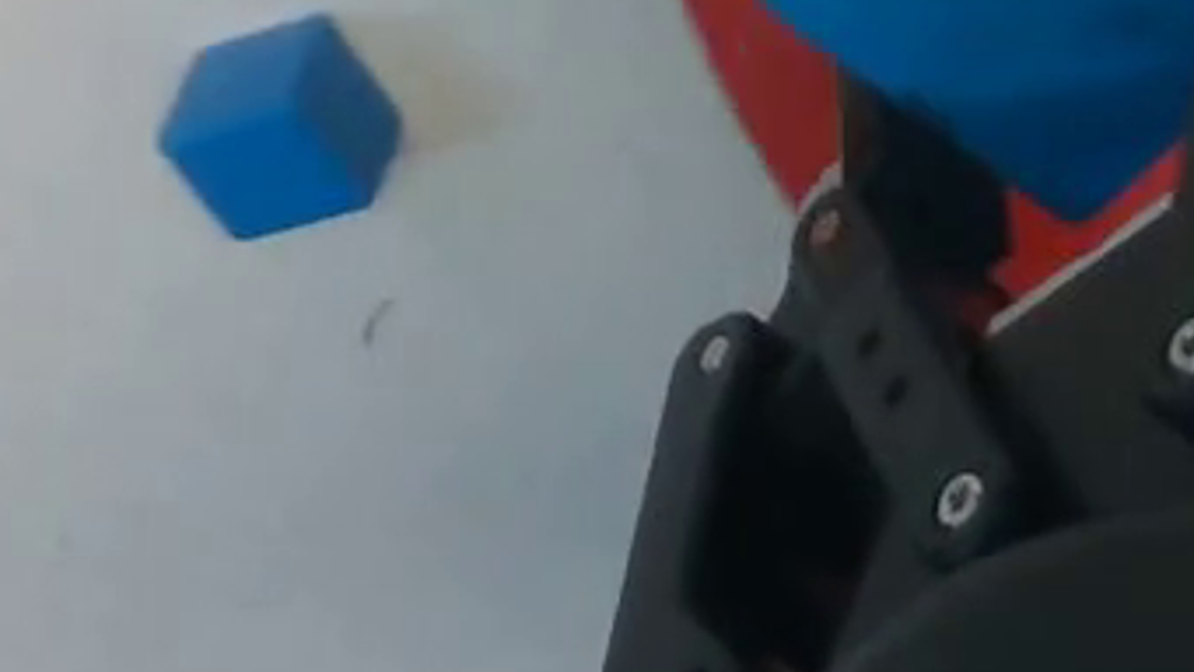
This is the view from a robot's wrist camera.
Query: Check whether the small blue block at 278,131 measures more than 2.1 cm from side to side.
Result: yes
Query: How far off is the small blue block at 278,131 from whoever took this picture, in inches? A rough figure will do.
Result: 15 in, roughly.
